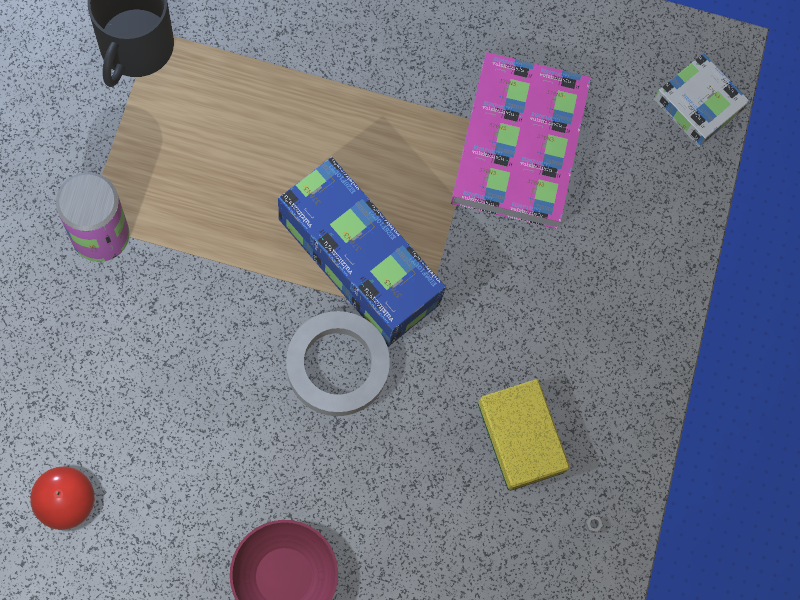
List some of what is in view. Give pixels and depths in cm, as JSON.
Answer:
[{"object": "bowl", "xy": [284, 564], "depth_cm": 164.7}, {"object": "sponge", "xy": [523, 435], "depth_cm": 167.4}]

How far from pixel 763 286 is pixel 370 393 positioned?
108.2cm

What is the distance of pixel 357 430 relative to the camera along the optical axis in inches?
66.76

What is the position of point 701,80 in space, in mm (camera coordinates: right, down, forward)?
(359, -261, 1806)

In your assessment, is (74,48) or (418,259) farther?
(74,48)

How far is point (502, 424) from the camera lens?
1676 mm

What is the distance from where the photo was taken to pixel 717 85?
5.923 ft

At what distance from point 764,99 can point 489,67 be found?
3.274ft

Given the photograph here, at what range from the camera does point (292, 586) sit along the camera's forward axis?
164.1 centimetres

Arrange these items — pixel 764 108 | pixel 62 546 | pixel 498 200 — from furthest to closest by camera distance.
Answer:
pixel 764 108
pixel 498 200
pixel 62 546

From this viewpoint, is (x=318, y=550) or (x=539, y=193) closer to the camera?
(x=318, y=550)

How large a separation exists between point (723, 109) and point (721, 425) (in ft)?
2.677

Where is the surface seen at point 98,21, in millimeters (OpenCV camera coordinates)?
(-350, -323, 1761)

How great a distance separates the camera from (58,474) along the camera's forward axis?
1.604 m

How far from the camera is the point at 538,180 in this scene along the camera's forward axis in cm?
175.9

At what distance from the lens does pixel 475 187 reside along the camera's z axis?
1751mm

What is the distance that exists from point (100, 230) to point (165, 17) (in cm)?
26.4

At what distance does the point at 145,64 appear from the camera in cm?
175.9
